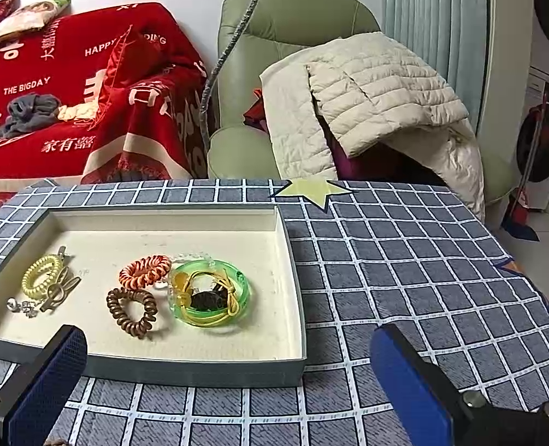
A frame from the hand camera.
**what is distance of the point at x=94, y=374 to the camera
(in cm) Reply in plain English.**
20.4 cm, roughly.

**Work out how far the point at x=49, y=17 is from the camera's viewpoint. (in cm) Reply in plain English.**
The depth is 118.4 cm.

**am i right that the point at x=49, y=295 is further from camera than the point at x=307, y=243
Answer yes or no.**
No.

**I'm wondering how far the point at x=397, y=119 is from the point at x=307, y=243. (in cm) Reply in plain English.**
They're about 39.2 cm apart.

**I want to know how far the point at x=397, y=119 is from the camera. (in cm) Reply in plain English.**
Approximately 61.6 cm.

